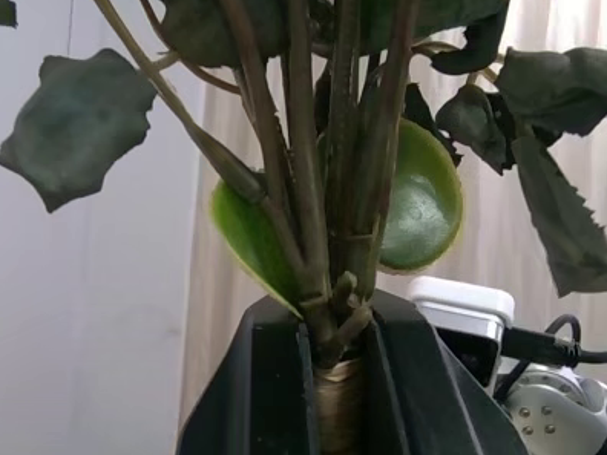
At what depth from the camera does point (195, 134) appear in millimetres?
91

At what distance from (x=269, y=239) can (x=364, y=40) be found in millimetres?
31

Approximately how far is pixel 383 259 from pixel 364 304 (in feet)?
0.043

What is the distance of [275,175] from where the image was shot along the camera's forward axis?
0.082 meters

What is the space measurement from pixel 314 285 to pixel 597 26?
121.5 centimetres

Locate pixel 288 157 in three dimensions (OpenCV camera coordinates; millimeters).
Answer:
(-2, -9, 83)

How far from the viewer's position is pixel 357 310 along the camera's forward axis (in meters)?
0.083

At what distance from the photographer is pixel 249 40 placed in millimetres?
81

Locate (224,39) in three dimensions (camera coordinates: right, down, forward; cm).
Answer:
(-1.1, -2.5, 8.2)

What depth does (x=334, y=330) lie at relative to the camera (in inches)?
3.23

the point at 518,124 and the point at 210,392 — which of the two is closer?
the point at 210,392

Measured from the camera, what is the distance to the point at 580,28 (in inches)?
44.07

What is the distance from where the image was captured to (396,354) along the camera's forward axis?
0.249 feet

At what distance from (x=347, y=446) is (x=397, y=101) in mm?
48

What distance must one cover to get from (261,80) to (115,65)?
0.083 ft

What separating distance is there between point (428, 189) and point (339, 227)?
0.024 meters

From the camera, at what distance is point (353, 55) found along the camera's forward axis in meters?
0.083

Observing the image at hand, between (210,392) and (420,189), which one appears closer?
(210,392)

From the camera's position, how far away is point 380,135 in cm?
8.3

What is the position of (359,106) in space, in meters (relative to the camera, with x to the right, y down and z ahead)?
(0.008, -0.017, 0.085)
